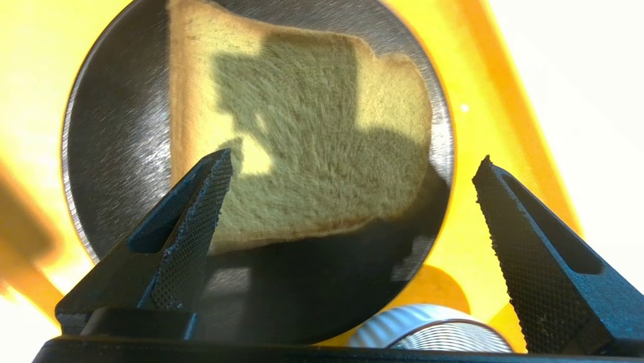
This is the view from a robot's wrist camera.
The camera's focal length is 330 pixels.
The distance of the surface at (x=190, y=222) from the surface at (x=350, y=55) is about 4.3 inches.
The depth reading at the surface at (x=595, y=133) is 9.6 inches.
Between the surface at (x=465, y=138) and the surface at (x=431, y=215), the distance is 2.5 inches.
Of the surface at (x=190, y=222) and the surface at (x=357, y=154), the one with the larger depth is the surface at (x=357, y=154).
